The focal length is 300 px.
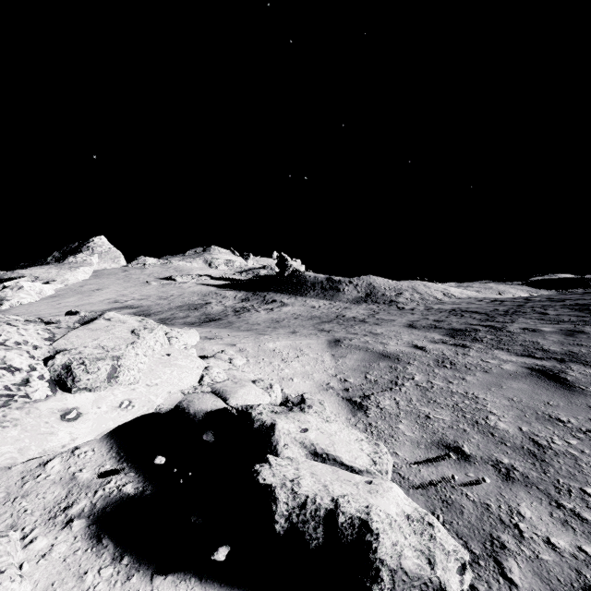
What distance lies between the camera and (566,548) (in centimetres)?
188

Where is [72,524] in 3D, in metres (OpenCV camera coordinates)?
(-1.32, 1.35, 1.75)

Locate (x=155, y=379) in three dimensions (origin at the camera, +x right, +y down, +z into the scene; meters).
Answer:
(-1.27, 0.77, 2.68)

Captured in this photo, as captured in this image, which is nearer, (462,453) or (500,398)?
(462,453)

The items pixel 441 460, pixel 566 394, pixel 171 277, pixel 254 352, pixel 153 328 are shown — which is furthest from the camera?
pixel 171 277

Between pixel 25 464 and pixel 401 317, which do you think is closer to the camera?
pixel 25 464

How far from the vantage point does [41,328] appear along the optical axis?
2.61 m

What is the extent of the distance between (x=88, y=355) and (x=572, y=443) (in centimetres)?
449

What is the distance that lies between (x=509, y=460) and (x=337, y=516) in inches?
81.4

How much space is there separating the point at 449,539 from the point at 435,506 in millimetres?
500

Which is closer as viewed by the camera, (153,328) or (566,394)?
(153,328)

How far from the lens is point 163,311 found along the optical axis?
21.6 m

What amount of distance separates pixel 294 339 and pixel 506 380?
4431 millimetres

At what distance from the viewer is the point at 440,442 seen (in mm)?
3053

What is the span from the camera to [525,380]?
4.40 m

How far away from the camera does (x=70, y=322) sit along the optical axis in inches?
124

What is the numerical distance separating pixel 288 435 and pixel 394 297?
23.0m

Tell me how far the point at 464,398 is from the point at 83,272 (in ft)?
134

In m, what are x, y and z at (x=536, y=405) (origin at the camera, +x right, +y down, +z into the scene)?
(2.98, 1.37, 3.66)

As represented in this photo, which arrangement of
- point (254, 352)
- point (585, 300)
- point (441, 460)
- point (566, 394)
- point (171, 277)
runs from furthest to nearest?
point (171, 277) > point (585, 300) > point (254, 352) > point (566, 394) > point (441, 460)

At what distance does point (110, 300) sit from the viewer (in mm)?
25031

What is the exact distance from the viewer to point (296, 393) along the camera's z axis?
13.4 ft

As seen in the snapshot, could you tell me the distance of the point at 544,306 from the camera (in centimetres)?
1209
